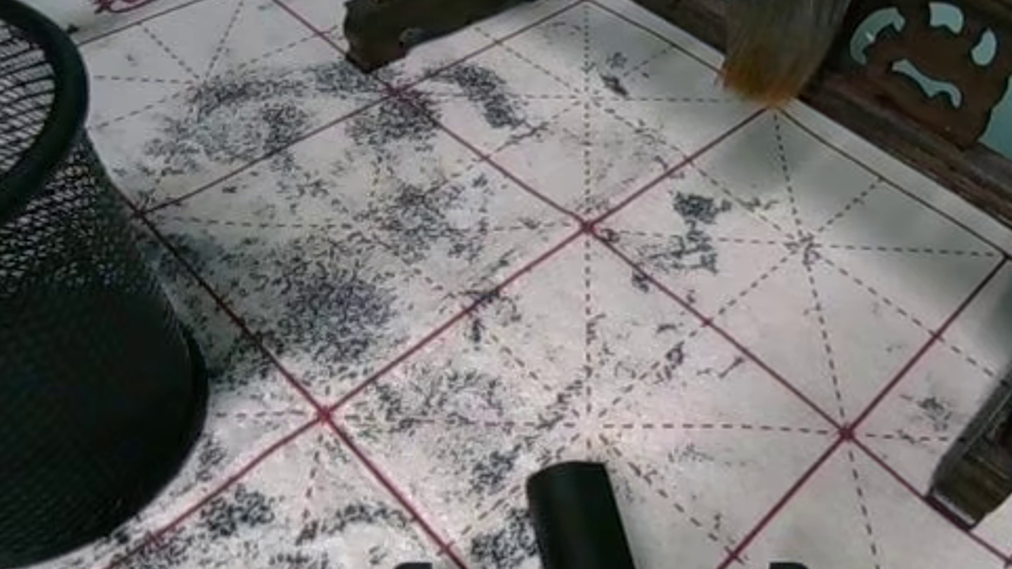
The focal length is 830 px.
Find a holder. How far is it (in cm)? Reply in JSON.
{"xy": [22, 288], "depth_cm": 14.6}
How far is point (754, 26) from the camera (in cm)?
20.1
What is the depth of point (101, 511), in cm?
19.1
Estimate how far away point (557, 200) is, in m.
0.274
